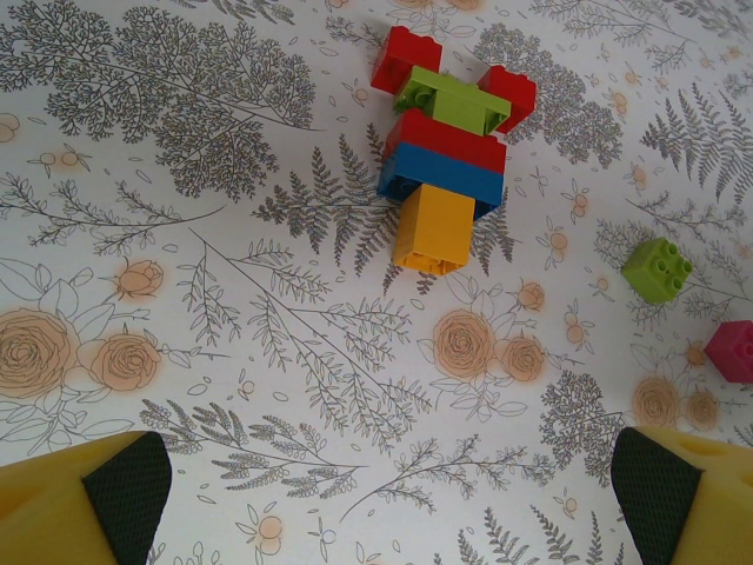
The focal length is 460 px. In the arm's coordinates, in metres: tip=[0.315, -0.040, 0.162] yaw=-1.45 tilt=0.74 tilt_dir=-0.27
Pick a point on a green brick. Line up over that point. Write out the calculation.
Green brick: pixel (657, 271)
Going straight down, the gripper lands at: (291, 413)
Gap right in the image ≈ 0.227 m
Gap up in the image ≈ 0.082 m
Image right, in the arm's axes = (cos(yaw), sin(yaw)) = (cos(-1.45), sin(-1.45)) = (0.121, -0.993)
Image up, in the arm's axes = (-sin(yaw), cos(yaw)) = (0.993, 0.121)
Move = gap right * image right + gap up * image up = 0.227 * (0.121, -0.993) + 0.082 * (0.993, 0.121) = (0.109, -0.215) m
Goal = tip + move = (0.315, -0.040) + (0.109, -0.215) = (0.424, -0.255) m
Distance to move = sqrt(0.109^2 + (-0.215)^2) = 0.241 m
Lined up already (within 0.02 m)? 0.241 >= 0.02, so no
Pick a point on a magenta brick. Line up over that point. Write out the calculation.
Magenta brick: pixel (731, 346)
Going straight down, the gripper lands at: (291, 413)
Gap right in the image ≈ 0.292 m
Gap up in the image ≈ 0.036 m
Image right, in the arm's axes = (cos(yaw), sin(yaw)) = (cos(-1.45), sin(-1.45)) = (0.121, -0.993)
Image up, in the arm's axes = (-sin(yaw), cos(yaw)) = (0.993, 0.121)
Move = gap right * image right + gap up * image up = 0.292 * (0.121, -0.993) + 0.036 * (0.993, 0.121) = (0.071, -0.286) m
Goal = tip + move = (0.315, -0.040) + (0.071, -0.286) = (0.386, -0.326) m
Distance to move = sqrt(0.071^2 + (-0.286)^2) = 0.295 m
Lined up already (within 0.02 m)? 0.295 >= 0.02, so no
